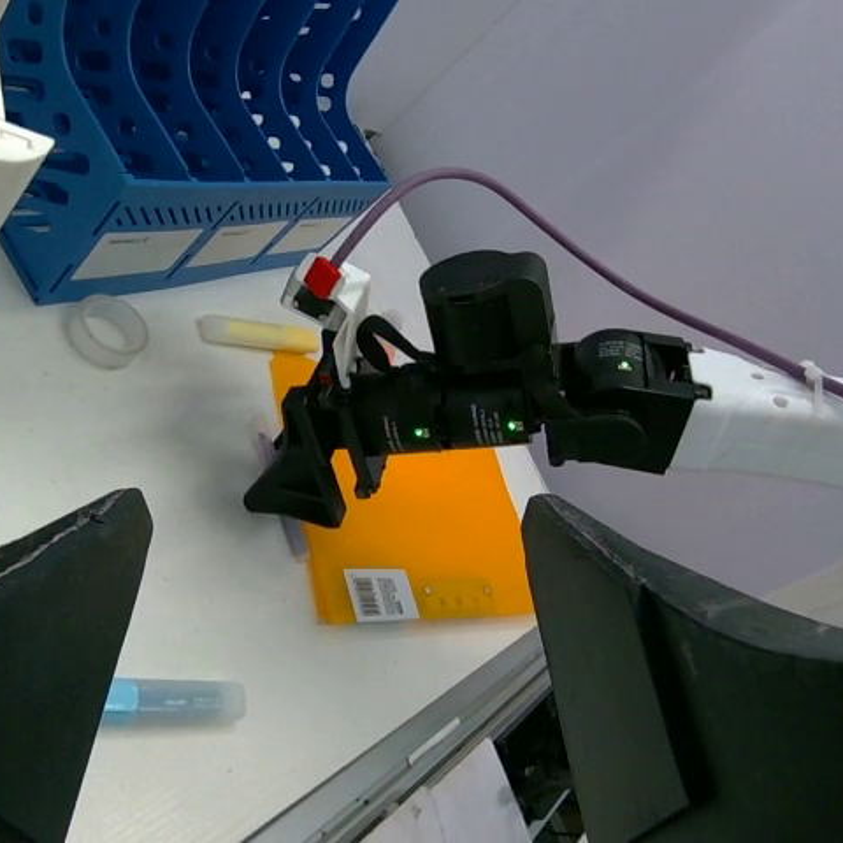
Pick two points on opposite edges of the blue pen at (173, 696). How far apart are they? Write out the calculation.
True size ≈ 2.4 cm
Edges: (173, 680), (173, 724)
Size in the image = 724 - 680 = 44 px
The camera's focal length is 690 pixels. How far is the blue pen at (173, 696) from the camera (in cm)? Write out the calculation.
Depth = focal length · true size / size in the image = 690 · 2.4 / 44 = 37.6 cm
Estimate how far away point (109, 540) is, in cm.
12.9
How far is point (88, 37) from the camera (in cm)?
42.7
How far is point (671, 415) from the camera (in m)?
0.370
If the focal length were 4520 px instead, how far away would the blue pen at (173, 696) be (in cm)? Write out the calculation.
Depth = focal length · true size / size in the image = 4520 · 2.4 / 44 = 246.5 cm
